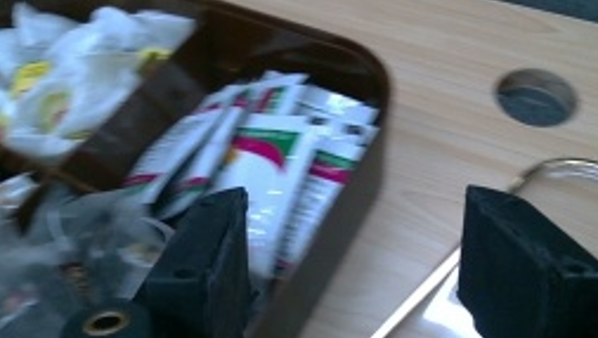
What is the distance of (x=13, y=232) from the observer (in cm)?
21.7

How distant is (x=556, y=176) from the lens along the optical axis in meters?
0.276

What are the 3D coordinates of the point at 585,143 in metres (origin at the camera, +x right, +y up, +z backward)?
(0.163, 0.015, -0.287)

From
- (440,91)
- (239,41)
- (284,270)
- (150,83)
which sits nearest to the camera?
(284,270)

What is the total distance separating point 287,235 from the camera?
0.717 feet

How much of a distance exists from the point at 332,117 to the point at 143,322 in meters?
0.203

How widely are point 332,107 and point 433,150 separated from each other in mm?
69

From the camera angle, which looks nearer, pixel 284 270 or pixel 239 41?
pixel 284 270

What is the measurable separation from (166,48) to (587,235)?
25.4cm

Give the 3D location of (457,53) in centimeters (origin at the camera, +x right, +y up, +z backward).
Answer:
(10.5, 7.6, -34.0)

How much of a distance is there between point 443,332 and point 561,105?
0.164 metres

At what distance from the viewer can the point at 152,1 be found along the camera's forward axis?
30.9 centimetres

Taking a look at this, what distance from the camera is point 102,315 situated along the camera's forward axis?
2.66 inches

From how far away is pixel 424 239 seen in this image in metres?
0.260

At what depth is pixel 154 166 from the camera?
0.829ft

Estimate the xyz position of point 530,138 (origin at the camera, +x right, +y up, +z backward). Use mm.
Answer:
(134, 18, -293)

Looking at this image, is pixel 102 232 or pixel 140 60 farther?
pixel 140 60

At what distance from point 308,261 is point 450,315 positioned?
0.081 meters

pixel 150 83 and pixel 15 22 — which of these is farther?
pixel 15 22

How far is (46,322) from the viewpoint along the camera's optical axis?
190 mm

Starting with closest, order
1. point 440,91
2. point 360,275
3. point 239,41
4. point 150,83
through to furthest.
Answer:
point 360,275
point 150,83
point 239,41
point 440,91

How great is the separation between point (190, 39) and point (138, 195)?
10.5 centimetres

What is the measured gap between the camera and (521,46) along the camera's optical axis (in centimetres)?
33.9
